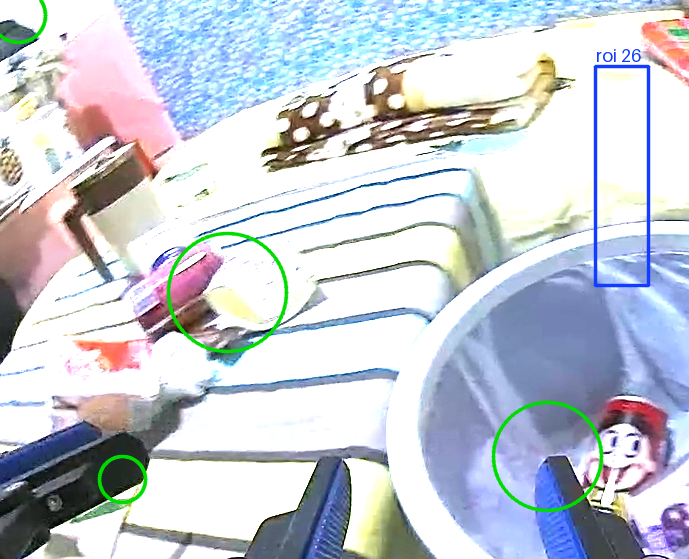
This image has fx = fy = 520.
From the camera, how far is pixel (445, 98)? Looks like 764 millimetres.
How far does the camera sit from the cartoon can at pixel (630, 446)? Approximately 280 millimetres.
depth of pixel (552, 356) Approximately 308 millimetres.
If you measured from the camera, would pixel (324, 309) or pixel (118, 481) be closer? Pixel (118, 481) is closest.
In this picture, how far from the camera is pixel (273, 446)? 257 millimetres, roughly.
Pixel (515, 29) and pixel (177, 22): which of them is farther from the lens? The farther one is pixel (177, 22).
